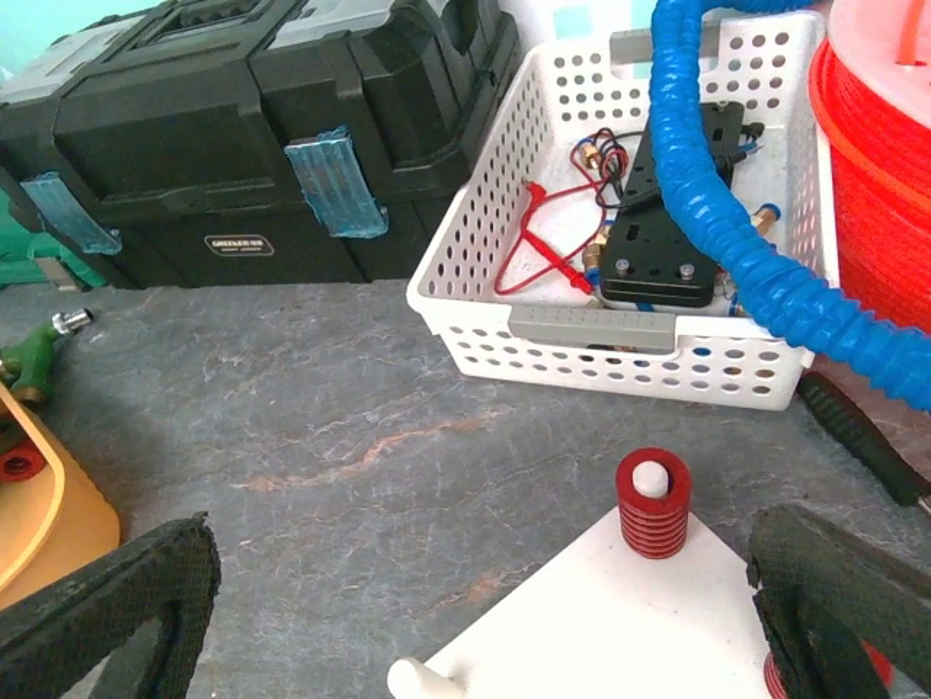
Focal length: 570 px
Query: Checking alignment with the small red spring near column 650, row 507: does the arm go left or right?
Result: right
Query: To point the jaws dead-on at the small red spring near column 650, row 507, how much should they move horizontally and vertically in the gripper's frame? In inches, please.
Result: right by 2.8 inches; down by 3.3 inches
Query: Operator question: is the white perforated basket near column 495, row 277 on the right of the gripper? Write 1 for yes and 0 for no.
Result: 1
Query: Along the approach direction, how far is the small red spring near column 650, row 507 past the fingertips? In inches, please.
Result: ~3.9 inches
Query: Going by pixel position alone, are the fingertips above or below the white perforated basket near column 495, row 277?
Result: below
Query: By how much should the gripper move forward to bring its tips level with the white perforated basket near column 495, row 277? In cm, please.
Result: ~31.6 centimetres
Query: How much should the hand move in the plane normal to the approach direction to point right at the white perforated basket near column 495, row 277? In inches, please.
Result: right by 0.7 inches; down by 2.6 inches
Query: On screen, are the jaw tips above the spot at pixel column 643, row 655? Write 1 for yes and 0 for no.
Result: 1
